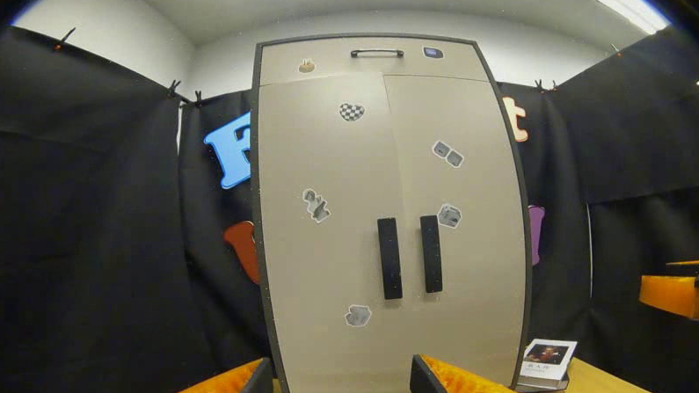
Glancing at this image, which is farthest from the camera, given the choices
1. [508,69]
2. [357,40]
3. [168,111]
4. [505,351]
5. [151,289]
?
[508,69]

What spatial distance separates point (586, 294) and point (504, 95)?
1.078 meters

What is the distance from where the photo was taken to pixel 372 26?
1524 mm

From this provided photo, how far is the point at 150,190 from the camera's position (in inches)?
31.87

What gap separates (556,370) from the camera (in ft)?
1.299

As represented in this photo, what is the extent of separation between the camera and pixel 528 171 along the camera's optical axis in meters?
0.999

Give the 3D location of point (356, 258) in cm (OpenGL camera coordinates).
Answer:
(1.1, -10.9, -43.6)

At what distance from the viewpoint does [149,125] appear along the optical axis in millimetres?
814

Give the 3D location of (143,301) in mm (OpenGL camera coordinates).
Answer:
(-652, -340, -661)

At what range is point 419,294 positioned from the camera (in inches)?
16.76

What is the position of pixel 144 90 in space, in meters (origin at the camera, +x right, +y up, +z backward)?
(-0.737, 0.484, -0.772)

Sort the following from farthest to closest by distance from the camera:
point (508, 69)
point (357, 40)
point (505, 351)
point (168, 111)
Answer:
point (508, 69)
point (168, 111)
point (357, 40)
point (505, 351)

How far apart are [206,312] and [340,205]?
0.900m

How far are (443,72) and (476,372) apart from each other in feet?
2.229

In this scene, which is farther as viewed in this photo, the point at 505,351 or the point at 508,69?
the point at 508,69

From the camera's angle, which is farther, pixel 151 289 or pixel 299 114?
pixel 151 289

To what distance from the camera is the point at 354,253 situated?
437mm

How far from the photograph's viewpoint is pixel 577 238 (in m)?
0.920

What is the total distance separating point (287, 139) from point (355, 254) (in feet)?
0.818

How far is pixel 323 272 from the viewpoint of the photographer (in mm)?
435

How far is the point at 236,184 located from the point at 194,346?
737 mm

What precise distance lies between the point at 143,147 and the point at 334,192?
0.790m

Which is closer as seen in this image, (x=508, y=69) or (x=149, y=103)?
(x=149, y=103)
